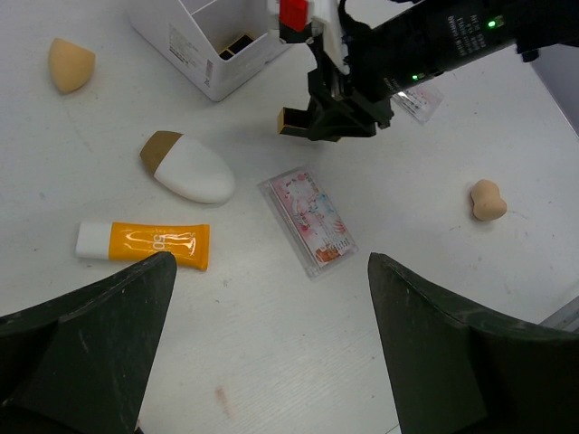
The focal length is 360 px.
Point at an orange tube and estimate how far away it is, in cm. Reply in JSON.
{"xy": [145, 245], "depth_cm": 32.8}
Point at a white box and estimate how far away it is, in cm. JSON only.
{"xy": [184, 45], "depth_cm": 36.8}
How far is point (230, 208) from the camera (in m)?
0.38
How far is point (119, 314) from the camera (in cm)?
10.3
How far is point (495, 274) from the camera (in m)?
0.46
